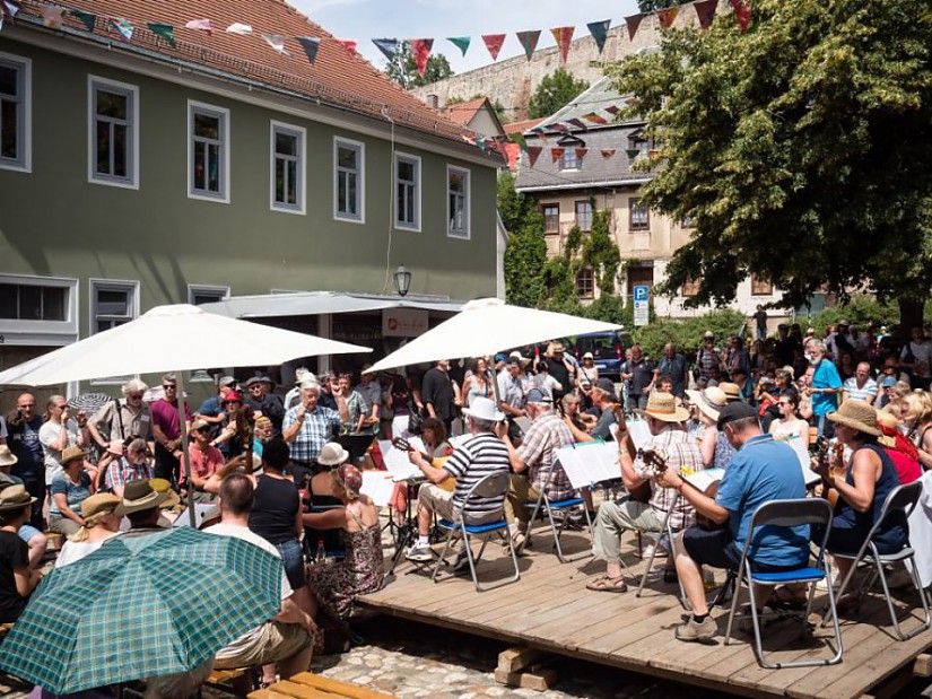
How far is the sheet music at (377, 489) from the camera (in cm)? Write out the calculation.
Edges: (380, 470), (380, 509)
Actual size ≈ 32.4 cm
Apparent size = 509 - 470 = 39 px
Focal length ≈ 1020 px
Distance from the camera = focal length × actual size / apparent size = 1020 × 32.4 / 39 = 847.4 cm
